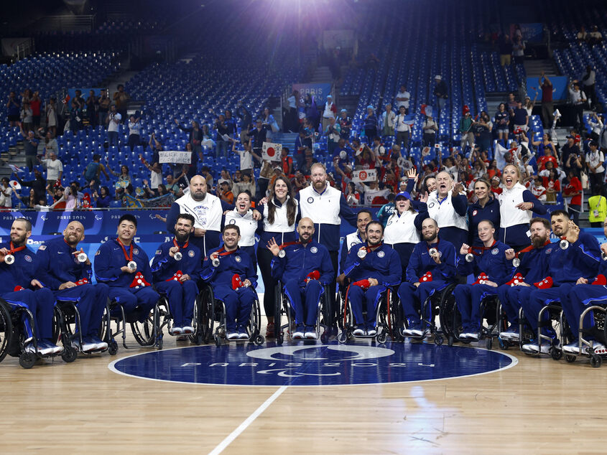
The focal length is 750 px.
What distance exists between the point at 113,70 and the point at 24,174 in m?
7.89

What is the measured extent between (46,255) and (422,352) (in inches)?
142

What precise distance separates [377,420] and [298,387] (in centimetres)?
117

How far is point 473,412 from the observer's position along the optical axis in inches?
170

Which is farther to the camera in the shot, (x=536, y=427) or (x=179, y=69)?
(x=179, y=69)

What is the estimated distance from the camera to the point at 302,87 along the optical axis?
20.8 metres

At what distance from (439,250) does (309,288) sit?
1.42 metres

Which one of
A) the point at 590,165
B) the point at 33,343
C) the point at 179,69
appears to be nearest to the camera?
the point at 33,343

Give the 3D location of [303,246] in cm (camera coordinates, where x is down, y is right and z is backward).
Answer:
(20, 0, -802)

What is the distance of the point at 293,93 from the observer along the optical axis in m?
19.1

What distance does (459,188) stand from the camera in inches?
314

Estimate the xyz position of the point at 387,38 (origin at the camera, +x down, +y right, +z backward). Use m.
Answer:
(-6.29, 2.79, -24.71)

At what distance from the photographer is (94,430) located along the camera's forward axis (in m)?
4.02

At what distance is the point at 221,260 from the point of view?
790cm

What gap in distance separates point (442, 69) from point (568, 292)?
16.0 m

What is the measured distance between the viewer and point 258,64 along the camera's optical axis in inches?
947

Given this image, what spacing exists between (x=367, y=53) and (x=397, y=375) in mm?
19141

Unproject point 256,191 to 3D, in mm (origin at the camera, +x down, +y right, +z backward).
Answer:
(-657, -874, -13778)

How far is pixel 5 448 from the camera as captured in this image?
12.1 ft

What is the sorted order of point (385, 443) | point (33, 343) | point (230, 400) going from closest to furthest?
point (385, 443)
point (230, 400)
point (33, 343)

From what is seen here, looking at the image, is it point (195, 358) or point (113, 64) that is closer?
point (195, 358)

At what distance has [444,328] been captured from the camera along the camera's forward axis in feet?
24.9

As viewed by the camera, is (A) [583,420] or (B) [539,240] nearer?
(A) [583,420]
